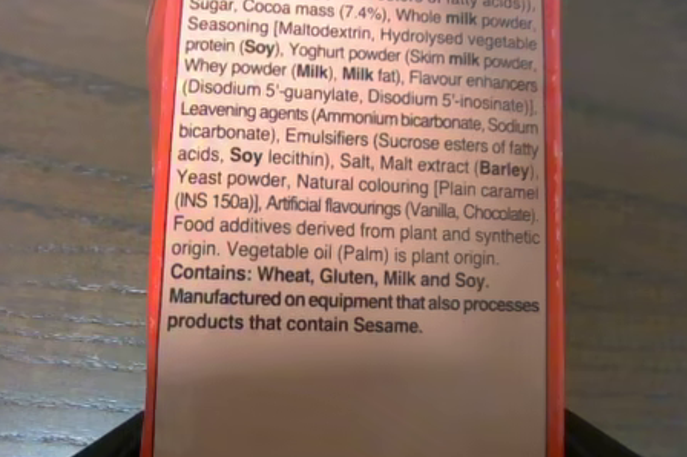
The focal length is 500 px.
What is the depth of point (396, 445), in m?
0.070
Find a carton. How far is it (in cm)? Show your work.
Pixel: (356, 223)
Endpoints: (151, 268), (562, 268)
Span in pixels = 562 - 151 = 411 px
Real span ≈ 6.0 cm
Distance = focal length * real span / span in pixels = 500 * 6.0 / 411 = 7.3 cm
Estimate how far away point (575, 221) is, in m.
0.115
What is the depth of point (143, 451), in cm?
6.7
